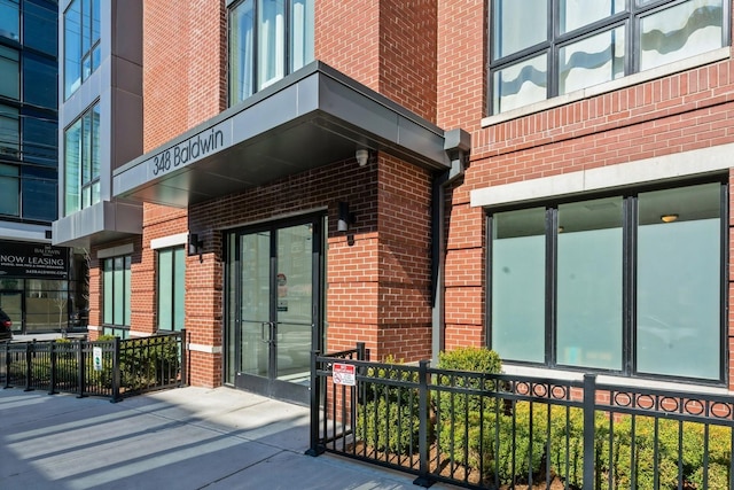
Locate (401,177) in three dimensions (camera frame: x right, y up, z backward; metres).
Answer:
(0.42, 0.82, -5.55)

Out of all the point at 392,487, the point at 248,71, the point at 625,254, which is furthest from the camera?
the point at 248,71

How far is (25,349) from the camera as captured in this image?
9.39 meters

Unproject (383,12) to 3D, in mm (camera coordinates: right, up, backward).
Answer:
(194, 2721, -5359)

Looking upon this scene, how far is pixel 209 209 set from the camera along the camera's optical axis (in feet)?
26.5

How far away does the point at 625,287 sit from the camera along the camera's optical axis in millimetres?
4719

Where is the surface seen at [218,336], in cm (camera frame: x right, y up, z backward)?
(-255, -158, -787)

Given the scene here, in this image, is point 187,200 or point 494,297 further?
point 187,200

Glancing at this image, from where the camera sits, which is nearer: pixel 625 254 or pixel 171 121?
pixel 625 254

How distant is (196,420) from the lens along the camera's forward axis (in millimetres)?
6039

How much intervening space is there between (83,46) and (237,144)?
1091 cm

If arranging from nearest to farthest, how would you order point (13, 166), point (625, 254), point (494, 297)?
1. point (625, 254)
2. point (494, 297)
3. point (13, 166)

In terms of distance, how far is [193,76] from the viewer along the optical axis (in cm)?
823

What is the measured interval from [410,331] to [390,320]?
1.38 feet

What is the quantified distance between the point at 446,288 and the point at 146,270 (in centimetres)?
738

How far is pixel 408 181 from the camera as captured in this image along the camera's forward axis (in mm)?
5652

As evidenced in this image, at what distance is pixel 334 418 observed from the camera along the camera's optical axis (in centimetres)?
464

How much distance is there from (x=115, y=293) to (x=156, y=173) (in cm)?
757

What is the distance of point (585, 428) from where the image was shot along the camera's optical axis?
10.9 ft

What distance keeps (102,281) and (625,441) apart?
525 inches

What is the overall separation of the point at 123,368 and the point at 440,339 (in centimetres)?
565

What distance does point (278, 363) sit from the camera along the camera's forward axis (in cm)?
690
